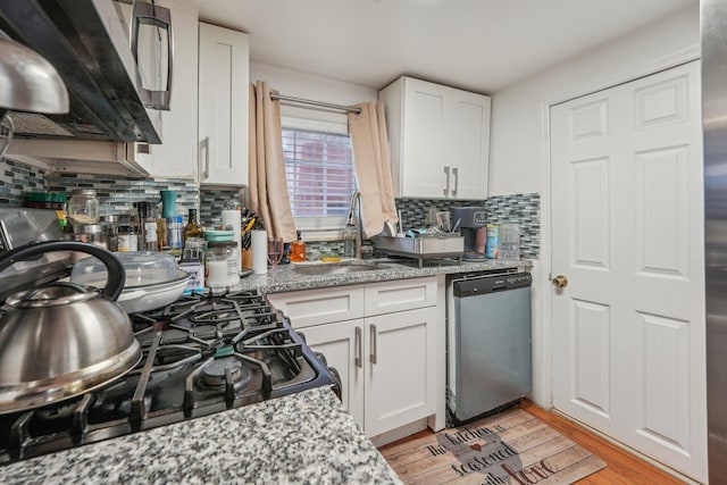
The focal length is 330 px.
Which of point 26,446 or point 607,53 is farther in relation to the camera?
point 607,53

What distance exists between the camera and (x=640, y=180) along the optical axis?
1.71 m

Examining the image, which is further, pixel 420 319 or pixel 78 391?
pixel 420 319

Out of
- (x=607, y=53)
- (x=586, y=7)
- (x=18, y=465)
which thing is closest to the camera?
(x=18, y=465)

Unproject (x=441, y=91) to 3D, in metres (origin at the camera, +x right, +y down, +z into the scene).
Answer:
(0.54, -1.05, 2.30)

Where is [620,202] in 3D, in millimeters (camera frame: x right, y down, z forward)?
(1391, -215, 1793)

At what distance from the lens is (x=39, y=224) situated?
0.99 metres

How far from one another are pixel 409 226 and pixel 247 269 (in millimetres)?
1293

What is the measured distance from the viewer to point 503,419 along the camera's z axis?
80.0 inches

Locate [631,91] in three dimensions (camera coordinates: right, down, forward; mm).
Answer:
(1403, -793, 1739)

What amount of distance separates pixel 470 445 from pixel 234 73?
232 cm

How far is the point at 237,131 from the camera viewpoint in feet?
5.60

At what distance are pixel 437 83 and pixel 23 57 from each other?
2394 mm

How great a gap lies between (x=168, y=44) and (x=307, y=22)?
97 cm

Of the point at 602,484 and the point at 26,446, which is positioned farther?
the point at 602,484

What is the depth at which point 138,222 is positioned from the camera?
1515 mm

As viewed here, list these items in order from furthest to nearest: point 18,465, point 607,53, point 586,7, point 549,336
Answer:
point 549,336 → point 607,53 → point 586,7 → point 18,465

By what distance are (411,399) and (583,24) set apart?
6.99 feet

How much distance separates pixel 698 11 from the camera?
1.47 metres

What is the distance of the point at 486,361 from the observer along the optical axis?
1964mm

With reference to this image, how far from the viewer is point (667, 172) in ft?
5.27

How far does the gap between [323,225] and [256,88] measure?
94cm

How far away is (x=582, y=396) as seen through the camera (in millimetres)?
1977
